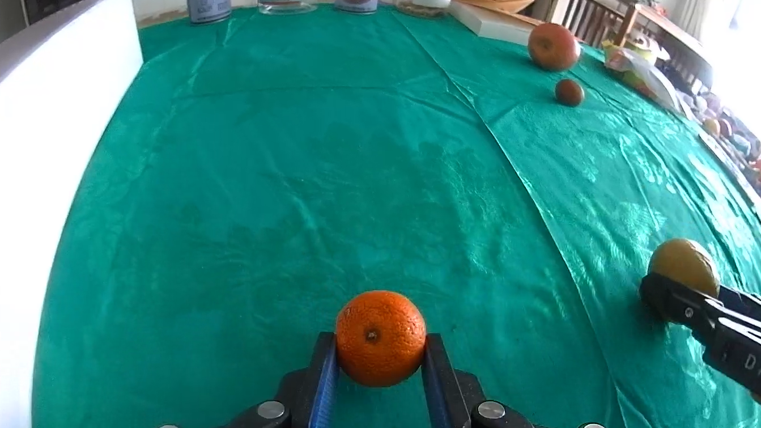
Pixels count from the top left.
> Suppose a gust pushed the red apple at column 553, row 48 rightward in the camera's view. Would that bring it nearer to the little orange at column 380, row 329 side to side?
No
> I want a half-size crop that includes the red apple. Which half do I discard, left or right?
Left
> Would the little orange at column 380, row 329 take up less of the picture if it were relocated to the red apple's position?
Yes
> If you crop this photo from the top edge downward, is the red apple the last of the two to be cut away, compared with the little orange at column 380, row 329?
No
